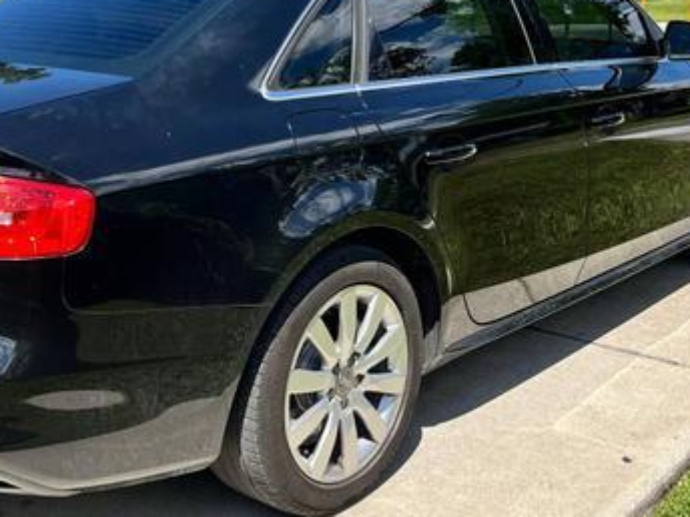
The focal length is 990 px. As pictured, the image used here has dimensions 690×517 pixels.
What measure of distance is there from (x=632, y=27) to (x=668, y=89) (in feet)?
1.06

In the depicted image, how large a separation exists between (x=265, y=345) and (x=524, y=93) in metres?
1.43

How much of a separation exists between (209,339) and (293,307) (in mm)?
302

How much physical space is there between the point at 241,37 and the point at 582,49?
1.85 meters

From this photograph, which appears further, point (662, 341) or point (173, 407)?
point (662, 341)

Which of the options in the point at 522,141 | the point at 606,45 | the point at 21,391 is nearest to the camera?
the point at 21,391

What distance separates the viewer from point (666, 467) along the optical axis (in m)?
3.23

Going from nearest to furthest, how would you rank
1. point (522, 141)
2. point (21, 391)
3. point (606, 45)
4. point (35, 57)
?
1. point (21, 391)
2. point (35, 57)
3. point (522, 141)
4. point (606, 45)

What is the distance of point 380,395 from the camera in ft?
9.96

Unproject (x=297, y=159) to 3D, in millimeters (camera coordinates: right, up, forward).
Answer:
(-125, 261, 2593)

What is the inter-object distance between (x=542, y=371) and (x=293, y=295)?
5.57 ft

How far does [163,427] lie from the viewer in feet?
7.86

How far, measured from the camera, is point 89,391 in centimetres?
223

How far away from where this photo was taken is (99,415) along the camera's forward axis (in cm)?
226

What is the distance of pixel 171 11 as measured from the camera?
275 centimetres

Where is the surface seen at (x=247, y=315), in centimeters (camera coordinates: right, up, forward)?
(-24, -14, 248)

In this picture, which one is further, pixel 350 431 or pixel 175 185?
pixel 350 431

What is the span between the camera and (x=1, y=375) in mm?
2108

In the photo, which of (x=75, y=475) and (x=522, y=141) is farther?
(x=522, y=141)

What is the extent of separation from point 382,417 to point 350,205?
709mm

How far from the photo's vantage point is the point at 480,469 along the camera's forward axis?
3.22m

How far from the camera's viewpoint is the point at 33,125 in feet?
7.05

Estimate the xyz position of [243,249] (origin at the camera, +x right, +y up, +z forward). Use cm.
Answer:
(-25, 2, 245)
